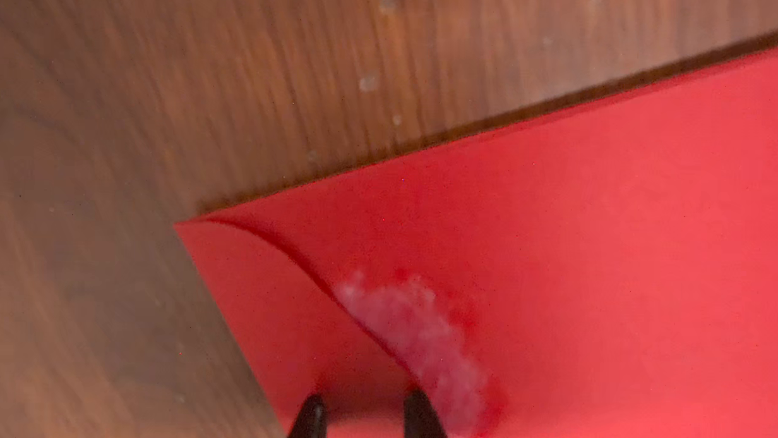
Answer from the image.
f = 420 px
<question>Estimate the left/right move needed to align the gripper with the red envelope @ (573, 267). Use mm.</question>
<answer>35 right</answer>
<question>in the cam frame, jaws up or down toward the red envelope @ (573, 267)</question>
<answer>up</answer>
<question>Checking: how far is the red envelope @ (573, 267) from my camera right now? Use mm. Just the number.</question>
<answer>74</answer>
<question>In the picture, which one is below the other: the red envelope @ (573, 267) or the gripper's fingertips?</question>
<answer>the gripper's fingertips</answer>
